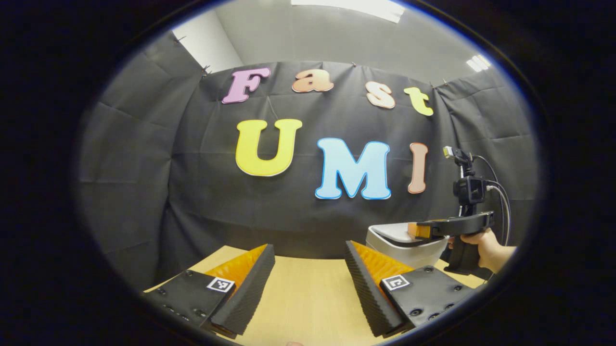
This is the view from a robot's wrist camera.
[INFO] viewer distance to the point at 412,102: 85cm
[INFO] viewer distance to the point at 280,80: 83cm
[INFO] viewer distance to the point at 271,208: 77cm
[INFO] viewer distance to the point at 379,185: 76cm
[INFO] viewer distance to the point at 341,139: 80cm
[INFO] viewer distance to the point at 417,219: 77cm
